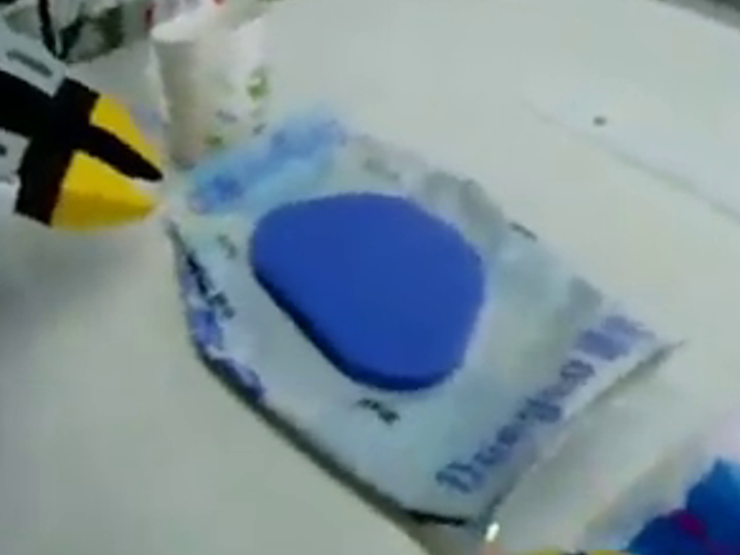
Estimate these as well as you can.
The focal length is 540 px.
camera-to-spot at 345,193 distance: 0.24 m
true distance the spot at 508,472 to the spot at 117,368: 0.15 m
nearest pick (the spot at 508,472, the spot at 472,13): the spot at 508,472
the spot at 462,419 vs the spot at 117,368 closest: the spot at 462,419
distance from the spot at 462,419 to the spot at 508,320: 0.05 m
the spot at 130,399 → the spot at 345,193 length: 0.13 m
